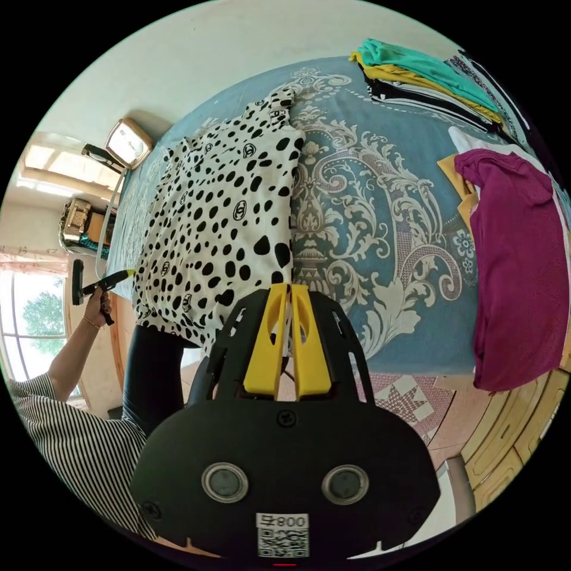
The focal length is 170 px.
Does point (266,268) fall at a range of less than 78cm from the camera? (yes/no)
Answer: yes
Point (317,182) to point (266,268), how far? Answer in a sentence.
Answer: A string stretched from point (317,182) to point (266,268) would measure 212mm.
